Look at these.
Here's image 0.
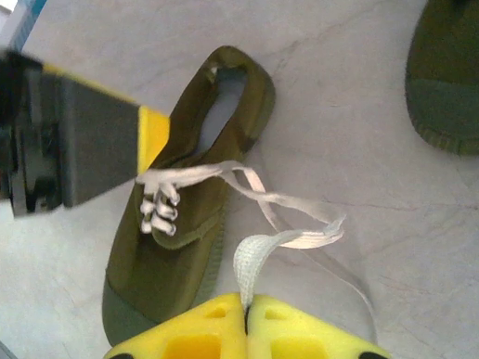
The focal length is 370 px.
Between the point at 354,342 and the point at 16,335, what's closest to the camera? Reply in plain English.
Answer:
In the depth comparison of the point at 354,342 and the point at 16,335, the closer one is the point at 354,342.
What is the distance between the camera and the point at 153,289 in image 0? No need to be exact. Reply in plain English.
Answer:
Seen from the camera, the point at 153,289 in image 0 lies at a depth of 279 millimeters.
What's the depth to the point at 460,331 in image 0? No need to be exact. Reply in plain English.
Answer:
The point at 460,331 in image 0 sits 220 millimeters from the camera.
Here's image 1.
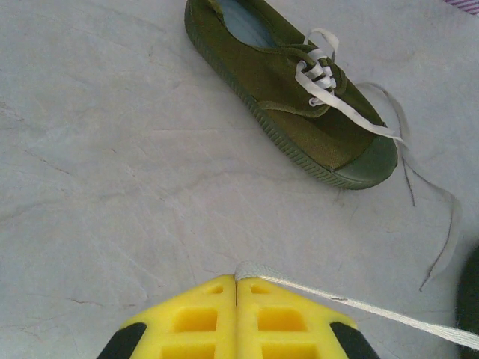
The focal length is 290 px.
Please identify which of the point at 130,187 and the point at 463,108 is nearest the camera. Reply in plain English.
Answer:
Comparing how far the point at 130,187 and the point at 463,108 are from the camera, the nearer is the point at 130,187.
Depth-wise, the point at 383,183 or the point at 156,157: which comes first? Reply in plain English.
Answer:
Between the point at 383,183 and the point at 156,157, the one that comes first in depth is the point at 156,157.
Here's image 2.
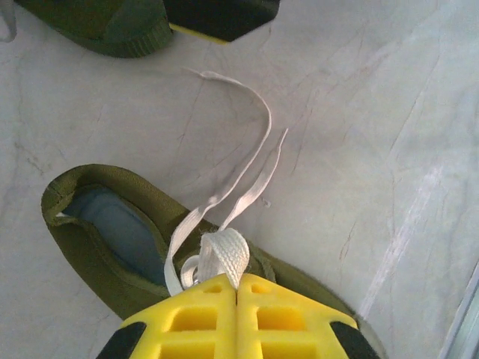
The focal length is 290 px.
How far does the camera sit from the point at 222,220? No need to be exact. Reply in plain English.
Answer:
Measured from the camera, the point at 222,220 is 239 millimeters away.
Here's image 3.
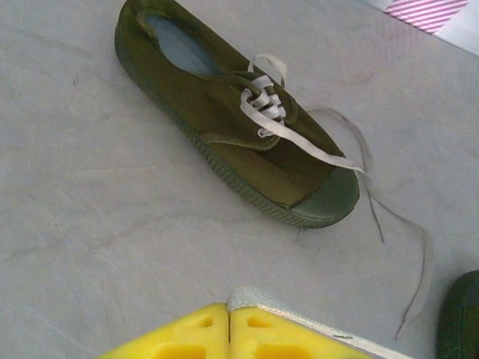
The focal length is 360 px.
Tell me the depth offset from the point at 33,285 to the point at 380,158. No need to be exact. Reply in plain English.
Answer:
The distance from the camera to the point at 380,158 exceeds that to the point at 33,285 by 167 millimeters.
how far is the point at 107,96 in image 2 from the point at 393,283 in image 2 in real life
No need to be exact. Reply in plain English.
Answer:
The distance separating the point at 393,283 in image 2 and the point at 107,96 in image 2 is roughly 288 millimeters.
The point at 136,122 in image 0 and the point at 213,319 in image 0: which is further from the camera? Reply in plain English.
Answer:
Comparing the point at 136,122 in image 0 with the point at 213,319 in image 0, the object at greater depth is the point at 136,122 in image 0.
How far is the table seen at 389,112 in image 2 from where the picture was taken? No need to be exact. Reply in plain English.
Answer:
The camera depth at the table seen at 389,112 in image 2 is 248 millimeters.
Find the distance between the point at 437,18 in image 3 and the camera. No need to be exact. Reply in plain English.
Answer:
The distance from the camera to the point at 437,18 in image 3 is 515 millimeters.
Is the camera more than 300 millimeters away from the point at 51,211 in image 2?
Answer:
No.
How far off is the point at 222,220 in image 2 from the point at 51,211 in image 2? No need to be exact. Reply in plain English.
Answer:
The 3D distance between the point at 51,211 in image 2 and the point at 222,220 in image 2 comes to 122 millimeters.
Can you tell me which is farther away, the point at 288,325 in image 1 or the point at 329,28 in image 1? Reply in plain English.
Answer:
As for the point at 288,325 in image 1 and the point at 329,28 in image 1, the farther away is the point at 329,28 in image 1.
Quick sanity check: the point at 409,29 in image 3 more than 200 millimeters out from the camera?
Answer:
Yes.
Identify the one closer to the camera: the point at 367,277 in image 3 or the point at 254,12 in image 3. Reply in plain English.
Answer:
Between the point at 254,12 in image 3 and the point at 367,277 in image 3, the nearer to the camera turns out to be the point at 367,277 in image 3.
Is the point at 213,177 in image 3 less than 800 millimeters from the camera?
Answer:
Yes.
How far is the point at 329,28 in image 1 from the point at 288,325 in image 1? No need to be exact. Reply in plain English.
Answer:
The straight-line distance between the point at 329,28 in image 1 and the point at 288,325 in image 1 is 379 millimeters.
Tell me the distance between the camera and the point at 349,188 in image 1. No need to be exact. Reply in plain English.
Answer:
Relative to the camera, the point at 349,188 in image 1 sits at a depth of 289 millimeters.
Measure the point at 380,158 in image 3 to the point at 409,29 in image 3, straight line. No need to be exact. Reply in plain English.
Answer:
The point at 409,29 in image 3 lies at a distance from the point at 380,158 in image 3 of about 235 millimeters.
